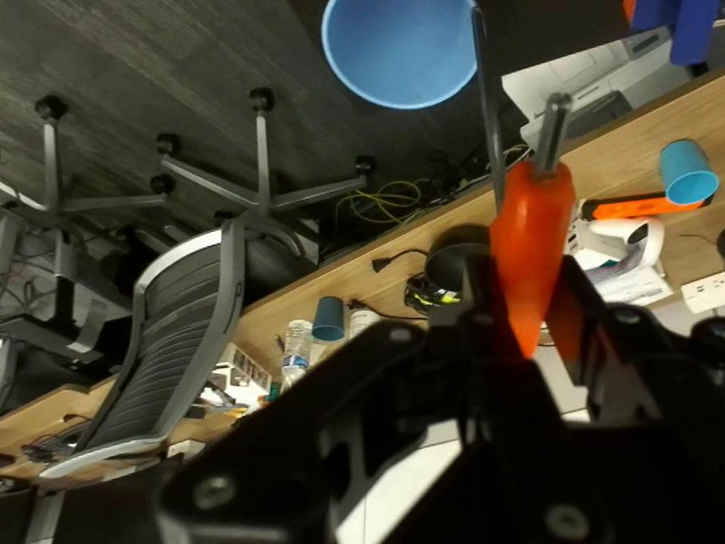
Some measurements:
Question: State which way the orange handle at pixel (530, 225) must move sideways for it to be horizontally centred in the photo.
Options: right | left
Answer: left

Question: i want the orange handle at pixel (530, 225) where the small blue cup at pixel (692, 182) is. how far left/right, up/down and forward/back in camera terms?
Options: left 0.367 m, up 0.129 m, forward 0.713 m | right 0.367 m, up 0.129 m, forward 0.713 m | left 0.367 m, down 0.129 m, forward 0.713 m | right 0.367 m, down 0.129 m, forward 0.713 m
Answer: right 0.367 m, up 0.129 m, forward 0.713 m

